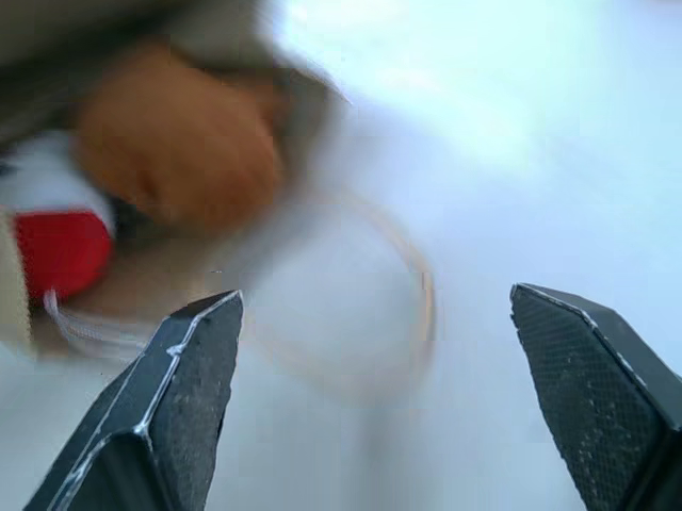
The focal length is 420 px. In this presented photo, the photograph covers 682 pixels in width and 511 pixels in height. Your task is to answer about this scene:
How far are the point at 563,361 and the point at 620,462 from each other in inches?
0.78

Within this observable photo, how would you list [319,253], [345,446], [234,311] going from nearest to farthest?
1. [234,311]
2. [345,446]
3. [319,253]

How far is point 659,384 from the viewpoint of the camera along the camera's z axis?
6.0 centimetres

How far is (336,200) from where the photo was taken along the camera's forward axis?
20.9 cm

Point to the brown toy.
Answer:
(176, 139)

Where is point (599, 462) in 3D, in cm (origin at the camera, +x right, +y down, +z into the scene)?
(4.4, 3.4, 6.9)

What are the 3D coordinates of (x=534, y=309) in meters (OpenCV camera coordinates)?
(0.044, 0.012, 0.093)

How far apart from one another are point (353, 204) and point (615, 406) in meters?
0.155

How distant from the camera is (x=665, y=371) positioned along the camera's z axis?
6.3 centimetres

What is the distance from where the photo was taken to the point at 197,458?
7.0 cm

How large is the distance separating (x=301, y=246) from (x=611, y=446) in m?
0.145

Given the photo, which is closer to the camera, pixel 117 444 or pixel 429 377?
pixel 117 444

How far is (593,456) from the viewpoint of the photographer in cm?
7.0

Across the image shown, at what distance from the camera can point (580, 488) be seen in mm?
73

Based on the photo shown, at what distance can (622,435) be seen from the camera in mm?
63

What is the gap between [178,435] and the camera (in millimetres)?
64

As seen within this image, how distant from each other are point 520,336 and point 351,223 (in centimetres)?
11.3

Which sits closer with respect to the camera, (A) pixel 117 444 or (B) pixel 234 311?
(A) pixel 117 444
